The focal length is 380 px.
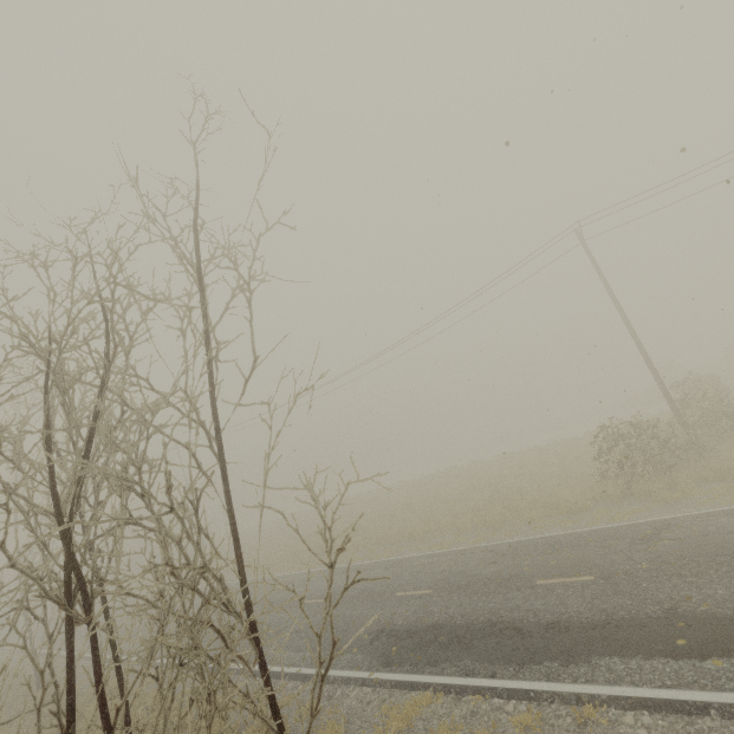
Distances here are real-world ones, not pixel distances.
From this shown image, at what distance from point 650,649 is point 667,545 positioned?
4.10 m

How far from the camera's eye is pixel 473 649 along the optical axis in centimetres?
891

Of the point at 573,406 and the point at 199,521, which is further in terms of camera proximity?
the point at 573,406

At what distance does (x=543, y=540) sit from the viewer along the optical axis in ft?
43.9

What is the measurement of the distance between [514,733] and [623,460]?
1133cm

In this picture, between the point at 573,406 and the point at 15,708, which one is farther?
the point at 573,406

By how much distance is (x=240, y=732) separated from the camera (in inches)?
372

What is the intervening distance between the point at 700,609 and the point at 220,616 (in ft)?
29.6

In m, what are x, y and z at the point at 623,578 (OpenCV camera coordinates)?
(6.29, 5.21, 9.34)

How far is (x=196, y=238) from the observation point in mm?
5856

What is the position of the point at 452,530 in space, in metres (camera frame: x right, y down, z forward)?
(4.23, 8.16, 18.90)

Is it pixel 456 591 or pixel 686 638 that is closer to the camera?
pixel 686 638

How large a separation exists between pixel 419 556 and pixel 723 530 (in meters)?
10.5

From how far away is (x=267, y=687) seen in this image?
4479 mm

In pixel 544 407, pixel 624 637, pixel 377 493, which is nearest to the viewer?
pixel 624 637

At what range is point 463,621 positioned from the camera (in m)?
10.1

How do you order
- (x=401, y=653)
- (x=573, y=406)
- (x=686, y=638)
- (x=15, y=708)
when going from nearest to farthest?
(x=686, y=638) < (x=401, y=653) < (x=15, y=708) < (x=573, y=406)

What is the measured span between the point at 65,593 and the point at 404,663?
8420mm

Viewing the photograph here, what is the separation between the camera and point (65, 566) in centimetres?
407

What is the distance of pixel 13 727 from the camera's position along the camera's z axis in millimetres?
13959
